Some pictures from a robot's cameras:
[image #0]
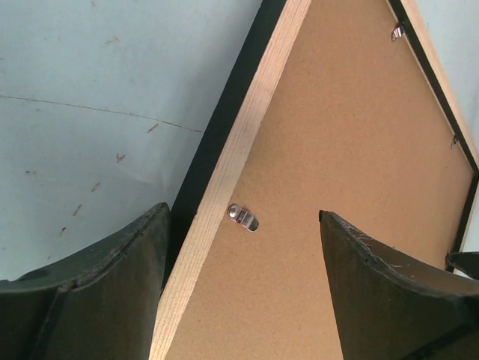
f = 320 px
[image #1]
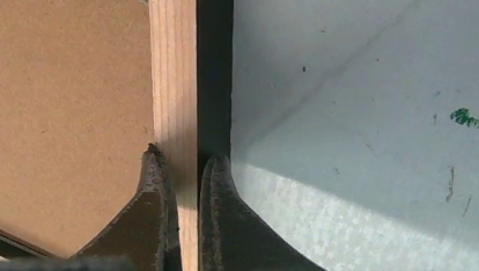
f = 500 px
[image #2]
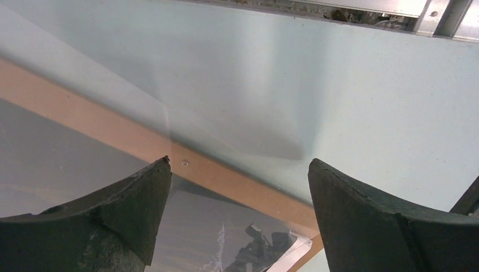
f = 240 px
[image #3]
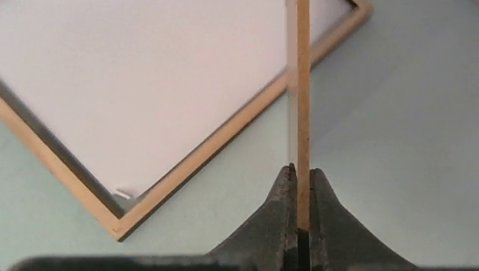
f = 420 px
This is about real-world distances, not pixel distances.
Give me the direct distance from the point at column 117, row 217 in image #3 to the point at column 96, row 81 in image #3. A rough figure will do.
16 centimetres.
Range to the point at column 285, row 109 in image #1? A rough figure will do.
14 centimetres.
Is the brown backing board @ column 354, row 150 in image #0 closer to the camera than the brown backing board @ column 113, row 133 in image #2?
No.
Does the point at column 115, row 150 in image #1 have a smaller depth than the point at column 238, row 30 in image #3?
Yes.
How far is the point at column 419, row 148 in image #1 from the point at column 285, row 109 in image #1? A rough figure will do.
4 centimetres.
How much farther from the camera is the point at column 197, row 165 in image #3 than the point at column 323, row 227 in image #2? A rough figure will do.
37 centimetres.
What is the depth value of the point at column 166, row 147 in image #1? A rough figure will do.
14 centimetres.
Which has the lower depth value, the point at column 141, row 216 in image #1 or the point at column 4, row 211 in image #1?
The point at column 141, row 216 in image #1.
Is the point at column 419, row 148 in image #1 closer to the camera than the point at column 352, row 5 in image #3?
Yes.
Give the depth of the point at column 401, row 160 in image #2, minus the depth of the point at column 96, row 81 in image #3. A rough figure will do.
-38 centimetres.
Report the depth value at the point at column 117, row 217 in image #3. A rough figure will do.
47 centimetres.
